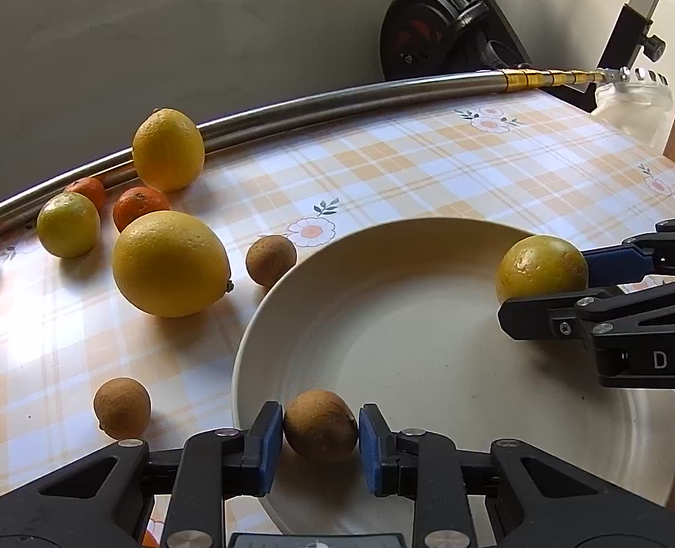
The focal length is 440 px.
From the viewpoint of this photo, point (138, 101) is 116.5 cm away.
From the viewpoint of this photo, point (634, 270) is 17.5 cm away.
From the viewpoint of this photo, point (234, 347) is 21.1 cm away.
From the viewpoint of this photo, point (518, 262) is 19.1 cm away.
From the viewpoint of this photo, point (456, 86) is 44.5 cm away.
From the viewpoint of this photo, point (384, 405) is 18.3 cm away.
